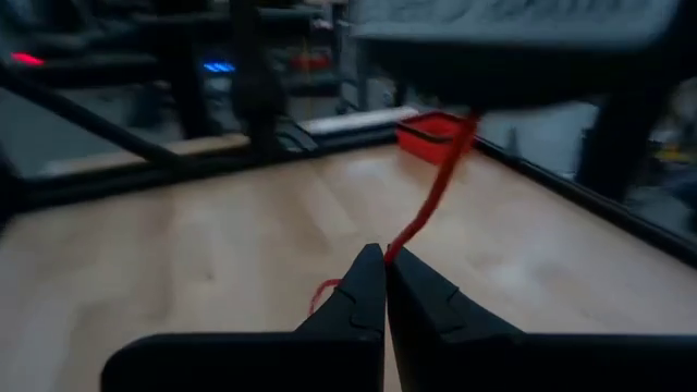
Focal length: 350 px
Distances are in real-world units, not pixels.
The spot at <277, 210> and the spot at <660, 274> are 45 cm apart.
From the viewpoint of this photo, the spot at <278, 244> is 42 cm away.
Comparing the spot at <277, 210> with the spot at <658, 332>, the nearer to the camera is the spot at <658, 332>.
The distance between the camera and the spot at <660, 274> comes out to 37 cm.
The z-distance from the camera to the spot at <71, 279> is 37 cm.
